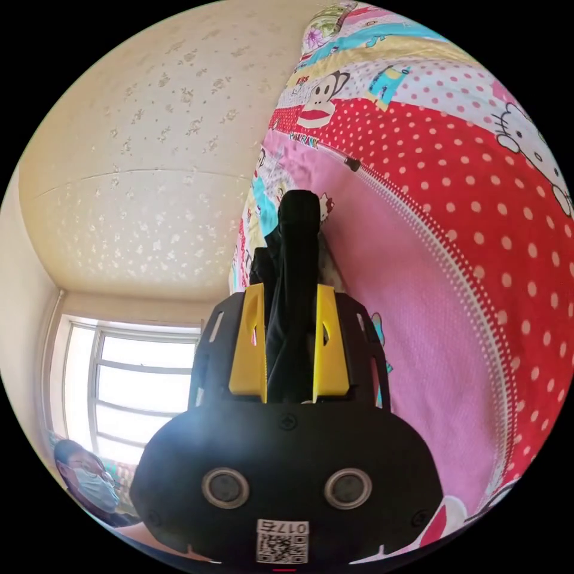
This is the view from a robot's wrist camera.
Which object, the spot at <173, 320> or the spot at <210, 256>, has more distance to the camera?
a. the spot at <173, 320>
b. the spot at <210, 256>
a
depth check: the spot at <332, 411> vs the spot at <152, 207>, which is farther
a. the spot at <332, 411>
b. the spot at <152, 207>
b
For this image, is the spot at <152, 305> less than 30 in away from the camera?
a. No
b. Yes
a
